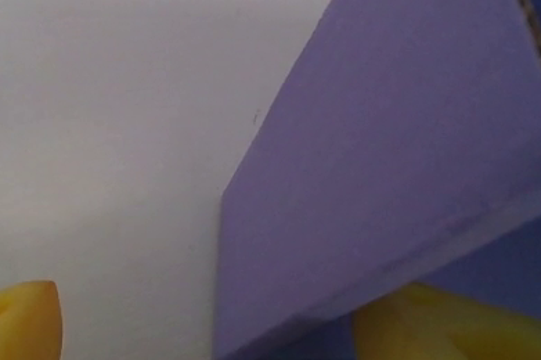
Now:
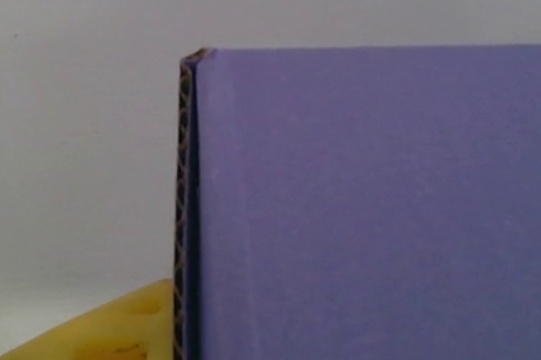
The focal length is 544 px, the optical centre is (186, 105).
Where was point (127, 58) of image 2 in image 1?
[54, 84]
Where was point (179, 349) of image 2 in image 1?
on the gripper
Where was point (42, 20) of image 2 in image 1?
out of view
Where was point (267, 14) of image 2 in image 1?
out of view
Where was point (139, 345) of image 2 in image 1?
on the gripper
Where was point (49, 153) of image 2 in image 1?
out of view
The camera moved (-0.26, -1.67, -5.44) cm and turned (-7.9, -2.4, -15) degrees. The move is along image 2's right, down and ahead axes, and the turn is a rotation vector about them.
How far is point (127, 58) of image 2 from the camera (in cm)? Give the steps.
Match in image 1: (54, 84)
Lens distortion: small
Corrected for the turn = (54, 84) rotated by (7.9, 2.4, 15) degrees = (95, -22)
Parallax in y = -22 − 58 = -80 px
Pixels from centre = -22 − 105 = -127 px
Depth = (focal length × move down − pixels from centre × move ahead) / parallax = (544 × (-1.67) − (-127) × (-5.44)) / (-80) = (-908.48 − 690.88) / (-80) = -1599.36 / (-80) = 20.0 cm
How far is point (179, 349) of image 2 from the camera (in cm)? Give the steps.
Match in image 1: it moves with the camera, so can't triangulate
Depth ≈ 6.5 cm
